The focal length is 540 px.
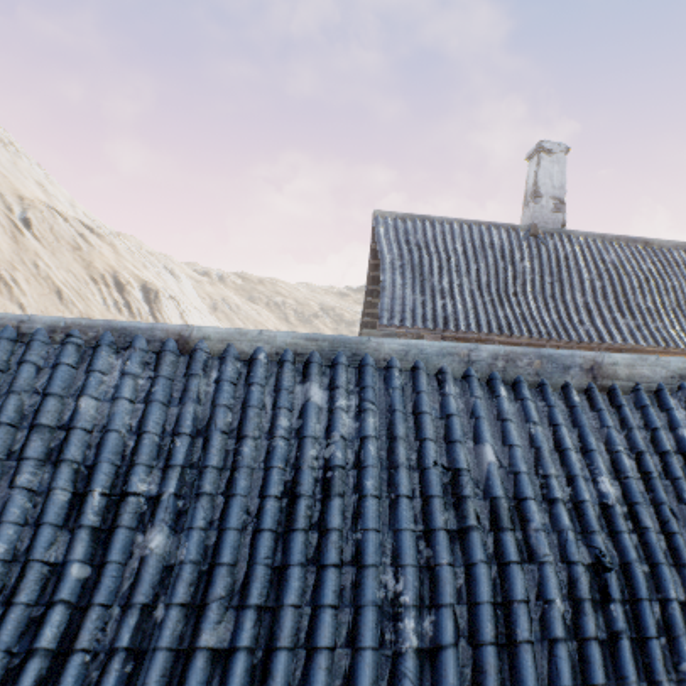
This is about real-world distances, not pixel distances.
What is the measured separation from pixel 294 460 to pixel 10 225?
7338 cm

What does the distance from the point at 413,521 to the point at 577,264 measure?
12149 millimetres

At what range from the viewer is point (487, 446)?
334 centimetres

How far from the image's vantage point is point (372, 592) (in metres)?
2.78

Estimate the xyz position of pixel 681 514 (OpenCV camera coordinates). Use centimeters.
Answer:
(217, 110, 316)

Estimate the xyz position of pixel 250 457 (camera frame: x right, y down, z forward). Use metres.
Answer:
(-0.53, 0.68, 3.23)

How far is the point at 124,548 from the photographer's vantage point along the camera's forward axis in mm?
2908

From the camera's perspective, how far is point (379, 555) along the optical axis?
2.93 meters

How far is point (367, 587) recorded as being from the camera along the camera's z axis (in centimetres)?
280

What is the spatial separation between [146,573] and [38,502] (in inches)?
28.9

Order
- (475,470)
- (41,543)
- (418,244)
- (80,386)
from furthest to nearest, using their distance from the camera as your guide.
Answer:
(418,244) → (80,386) → (475,470) → (41,543)

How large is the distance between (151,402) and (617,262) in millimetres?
13367

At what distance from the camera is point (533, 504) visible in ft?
10.2

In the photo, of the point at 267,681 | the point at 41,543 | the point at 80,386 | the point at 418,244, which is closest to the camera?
the point at 267,681

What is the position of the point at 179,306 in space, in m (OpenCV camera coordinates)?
(-20.19, -4.32, 72.11)

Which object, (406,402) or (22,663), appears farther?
(406,402)

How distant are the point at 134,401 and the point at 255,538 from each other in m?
1.16

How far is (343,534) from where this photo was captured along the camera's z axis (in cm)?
301

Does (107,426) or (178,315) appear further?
(178,315)

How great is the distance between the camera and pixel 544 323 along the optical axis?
11.8 m

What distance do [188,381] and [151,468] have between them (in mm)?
600

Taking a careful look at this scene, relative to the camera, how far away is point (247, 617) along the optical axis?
8.87 feet

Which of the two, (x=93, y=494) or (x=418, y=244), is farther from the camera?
(x=418, y=244)
